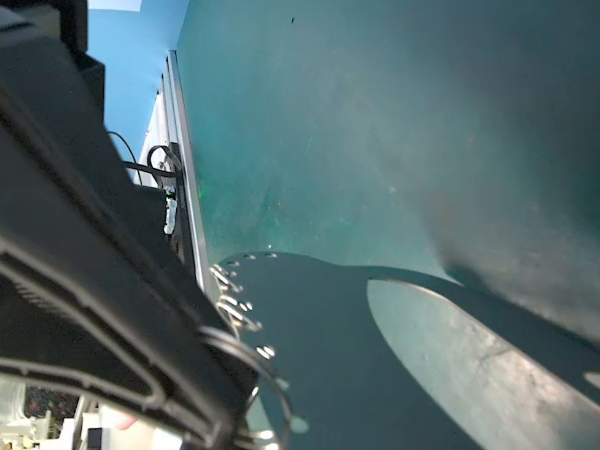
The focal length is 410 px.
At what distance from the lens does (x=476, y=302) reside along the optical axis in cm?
13.9

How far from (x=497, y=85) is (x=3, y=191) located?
14.3 centimetres

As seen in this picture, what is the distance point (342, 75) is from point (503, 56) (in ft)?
0.284

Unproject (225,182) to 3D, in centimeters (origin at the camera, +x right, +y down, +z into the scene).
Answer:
(-6.4, -3.4, 34.2)

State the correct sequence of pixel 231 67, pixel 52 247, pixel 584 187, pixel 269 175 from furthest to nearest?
pixel 231 67 → pixel 269 175 → pixel 584 187 → pixel 52 247

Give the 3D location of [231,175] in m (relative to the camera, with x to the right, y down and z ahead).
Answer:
(-0.057, -0.039, 0.329)

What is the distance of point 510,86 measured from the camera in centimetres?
14.0

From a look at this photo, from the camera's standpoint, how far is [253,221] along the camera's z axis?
285 millimetres

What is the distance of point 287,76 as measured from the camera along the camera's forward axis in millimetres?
267

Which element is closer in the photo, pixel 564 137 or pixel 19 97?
pixel 19 97

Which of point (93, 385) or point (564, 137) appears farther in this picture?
point (564, 137)

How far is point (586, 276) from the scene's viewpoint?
0.393 ft

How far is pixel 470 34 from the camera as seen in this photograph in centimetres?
15.4

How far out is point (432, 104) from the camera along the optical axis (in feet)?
0.543

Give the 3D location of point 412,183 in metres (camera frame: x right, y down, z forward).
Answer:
(0.040, -0.015, 0.169)

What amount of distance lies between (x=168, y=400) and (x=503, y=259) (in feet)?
0.349

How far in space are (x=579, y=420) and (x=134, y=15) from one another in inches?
25.87

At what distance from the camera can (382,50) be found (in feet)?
0.630

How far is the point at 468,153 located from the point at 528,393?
0.068 metres

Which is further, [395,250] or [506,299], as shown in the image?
[395,250]

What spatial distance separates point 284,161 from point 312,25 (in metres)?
0.077

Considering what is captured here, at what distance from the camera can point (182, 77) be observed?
1.742 feet

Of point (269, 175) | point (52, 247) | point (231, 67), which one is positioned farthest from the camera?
point (231, 67)
